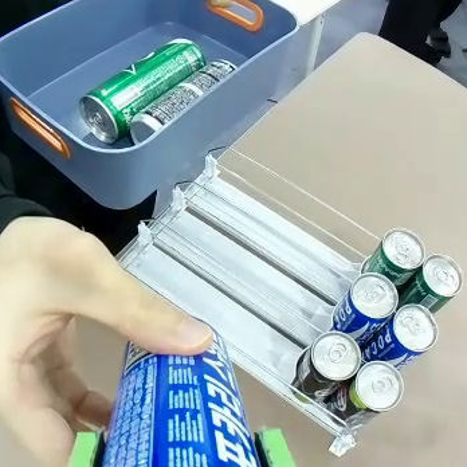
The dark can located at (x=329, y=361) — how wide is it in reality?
49 mm

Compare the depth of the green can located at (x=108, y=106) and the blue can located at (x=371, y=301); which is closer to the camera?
the green can

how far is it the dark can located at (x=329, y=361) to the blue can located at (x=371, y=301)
76 mm

